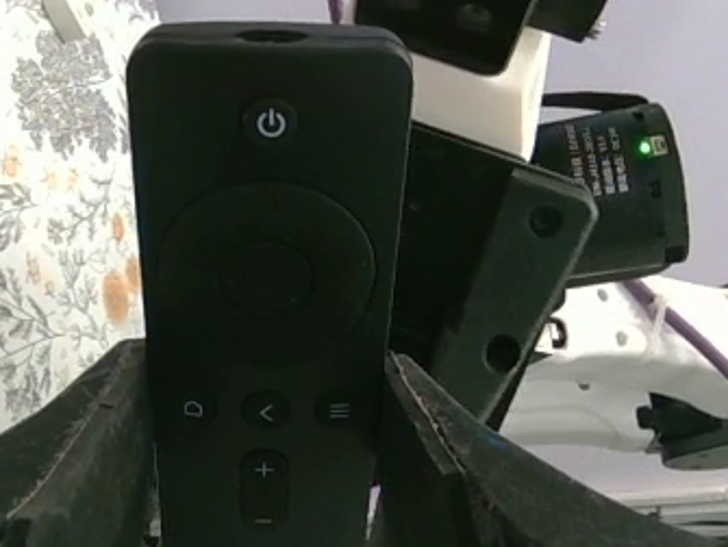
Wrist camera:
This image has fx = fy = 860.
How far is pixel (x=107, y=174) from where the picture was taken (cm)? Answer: 60.3
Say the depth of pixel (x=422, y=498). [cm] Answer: 10.8
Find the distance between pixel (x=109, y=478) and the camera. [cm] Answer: 10.9
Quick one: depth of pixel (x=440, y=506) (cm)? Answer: 9.7
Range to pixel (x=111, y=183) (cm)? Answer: 61.0
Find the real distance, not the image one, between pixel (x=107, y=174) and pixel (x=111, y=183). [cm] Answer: 0.9
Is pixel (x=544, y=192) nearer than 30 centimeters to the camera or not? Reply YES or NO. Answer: YES.
